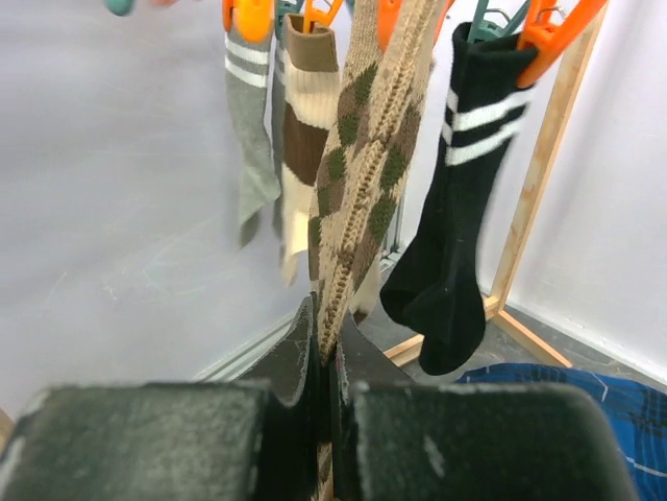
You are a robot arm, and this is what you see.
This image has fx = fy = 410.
* **point-to-point distance the surface at (609, 81)–the surface at (651, 227):** 19.3 centimetres
* **distance camera to the black sock at pixel (453, 230):** 23.5 centimetres
* **direct distance the surface at (568, 422)–the black sock at pixel (453, 230):** 21.1 centimetres
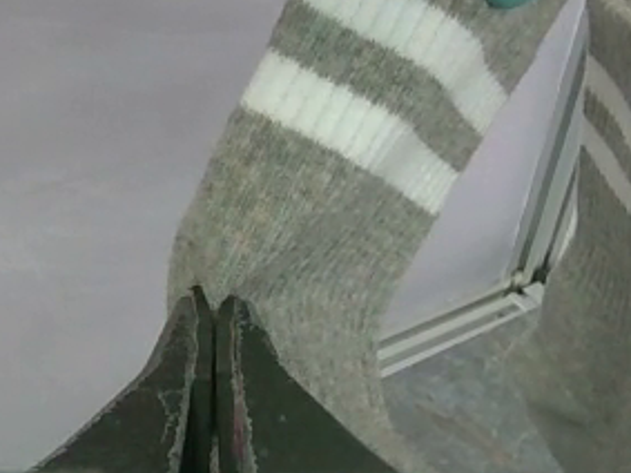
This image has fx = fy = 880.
* **point-to-point distance the surface at (313, 94)–the surface at (119, 384):** 54.4 centimetres
* **distance camera to the surface at (94, 3):** 46.4 centimetres
* **direct distance the surface at (94, 3)–the surface at (578, 291):** 31.9 centimetres
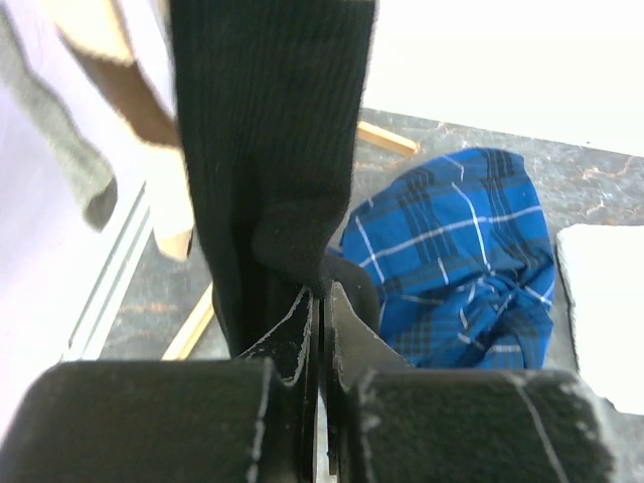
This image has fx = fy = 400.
* **point-to-point distance the surface at (392, 321)–the surface at (505, 237):** 15.8 centimetres
* **distance camera to the surface at (489, 206):** 44.2 centimetres
* **direct distance the surface at (373, 93)–the surface at (567, 172):** 32.5 centimetres
